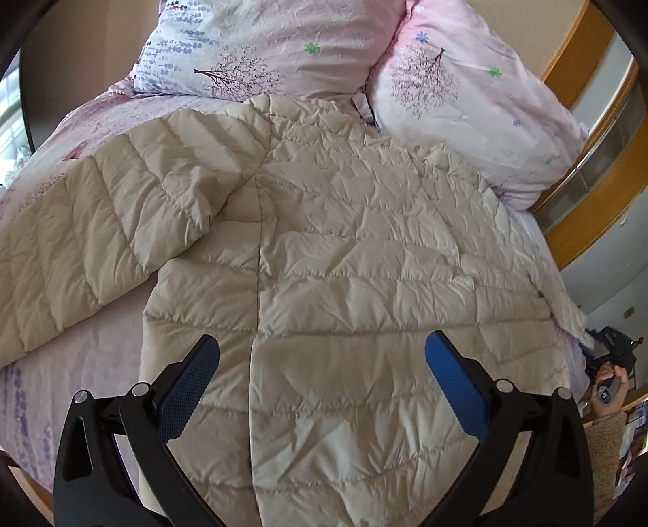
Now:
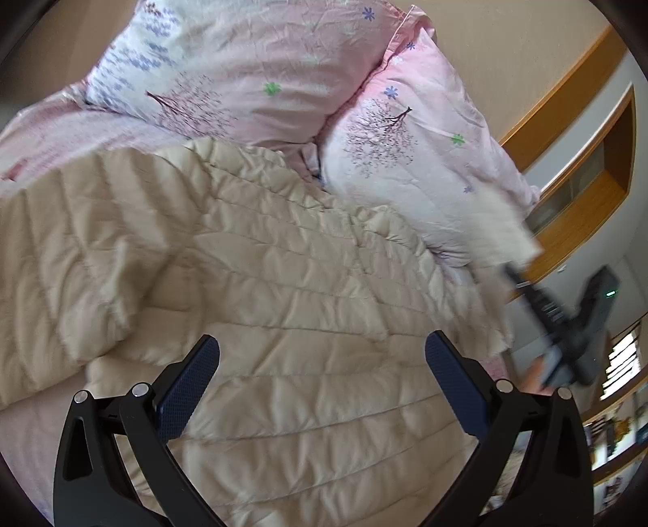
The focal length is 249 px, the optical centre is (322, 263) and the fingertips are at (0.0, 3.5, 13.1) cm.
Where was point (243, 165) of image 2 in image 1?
[300, 112]
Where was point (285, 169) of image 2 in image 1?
[339, 113]
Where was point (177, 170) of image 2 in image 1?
[239, 120]
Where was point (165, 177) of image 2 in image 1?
[229, 125]
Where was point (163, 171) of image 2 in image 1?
[227, 122]
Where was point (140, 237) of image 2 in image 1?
[212, 166]
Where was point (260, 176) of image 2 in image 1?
[318, 120]
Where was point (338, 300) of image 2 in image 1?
[407, 218]
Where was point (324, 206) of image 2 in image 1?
[383, 144]
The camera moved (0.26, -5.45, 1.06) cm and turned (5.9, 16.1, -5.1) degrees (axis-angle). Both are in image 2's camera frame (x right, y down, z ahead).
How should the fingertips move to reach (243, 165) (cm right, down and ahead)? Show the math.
In image 1: (300, 112)
Lens distortion: too large to triangulate
Depth ≈ 26.6 cm
Right of the camera ≈ -9.3 cm
Down from the camera ≈ -11.4 cm
Offset = (right, down, depth) − fingertips = (-9.3, -11.4, 26.6) − (0.0, 3.5, 13.1) = (-9.3, -14.9, 13.5) cm
Would the fingertips close on that exact spot? no
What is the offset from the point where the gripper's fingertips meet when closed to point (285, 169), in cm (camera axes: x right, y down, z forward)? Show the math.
In image 1: (339, 113)
Lens distortion: too large to triangulate
Depth ≈ 30.5 cm
Right of the camera ≈ -4.8 cm
Down from the camera ≈ -12.2 cm
Offset = (right, down, depth) − fingertips = (-4.8, -12.2, 30.5) − (0.0, 3.5, 13.1) = (-4.8, -15.7, 17.4) cm
Would the fingertips close on that exact spot? no
